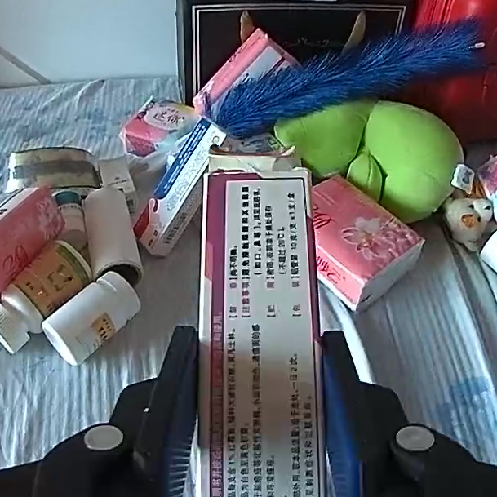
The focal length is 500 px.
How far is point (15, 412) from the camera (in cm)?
35.6
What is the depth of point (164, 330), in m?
0.424
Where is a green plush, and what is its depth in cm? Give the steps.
Position in the image: (397, 152)
Opposite edges: (310, 114), (449, 183)
Span in the image = √((449 − 310)² + (183 − 114)²) = 155 px
True span ≈ 16.1 cm
Distance = focal length × true span ÷ span in the image = 500 × 16.1 ÷ 155 = 51.9 cm
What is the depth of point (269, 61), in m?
0.520
